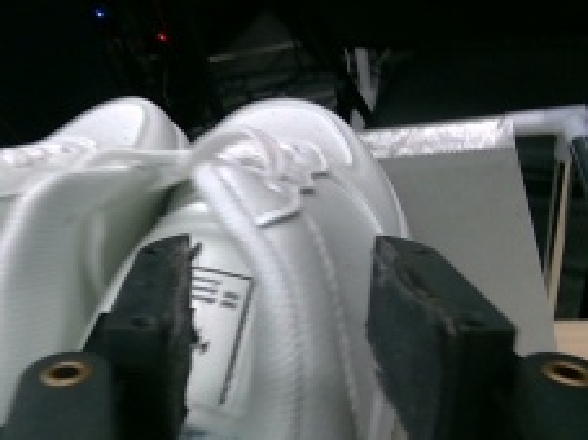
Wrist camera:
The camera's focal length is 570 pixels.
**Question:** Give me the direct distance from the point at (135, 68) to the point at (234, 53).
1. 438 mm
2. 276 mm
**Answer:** 1

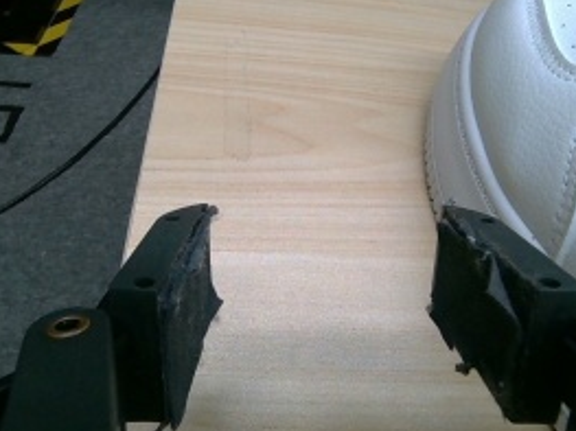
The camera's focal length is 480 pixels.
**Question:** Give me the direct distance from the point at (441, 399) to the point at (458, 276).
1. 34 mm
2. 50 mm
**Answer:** 2

